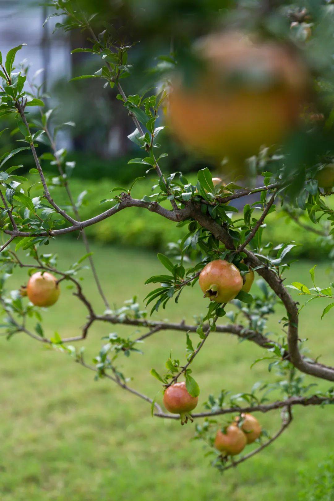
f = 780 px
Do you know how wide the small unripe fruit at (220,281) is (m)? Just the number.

0.063

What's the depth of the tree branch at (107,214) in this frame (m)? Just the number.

1.102

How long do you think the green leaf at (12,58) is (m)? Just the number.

0.051

